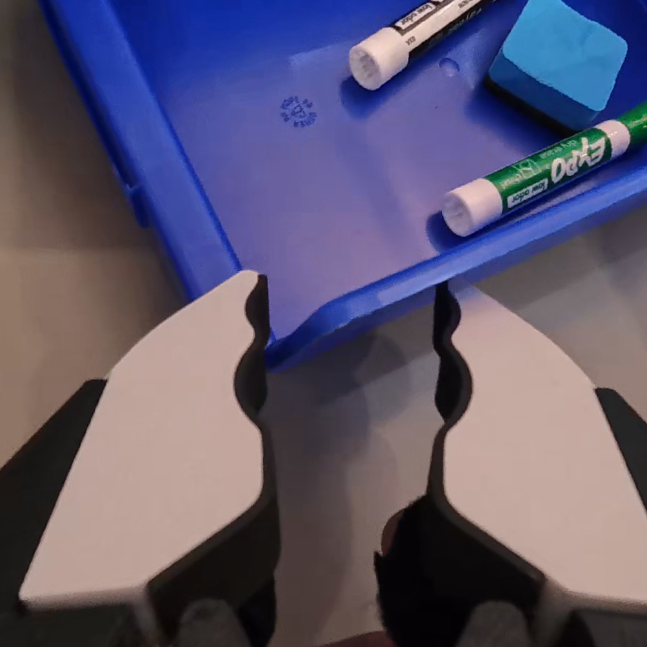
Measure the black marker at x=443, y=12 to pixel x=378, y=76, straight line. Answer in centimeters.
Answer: 4.4 cm
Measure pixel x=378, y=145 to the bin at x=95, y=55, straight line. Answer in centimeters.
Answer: 11.0 cm
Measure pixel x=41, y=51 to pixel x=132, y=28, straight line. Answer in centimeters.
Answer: 3.5 cm
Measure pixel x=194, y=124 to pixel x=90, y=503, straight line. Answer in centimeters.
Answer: 17.4 cm
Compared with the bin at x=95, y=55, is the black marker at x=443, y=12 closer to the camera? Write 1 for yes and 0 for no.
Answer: 0
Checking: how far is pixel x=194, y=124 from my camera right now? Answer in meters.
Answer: 0.215 m
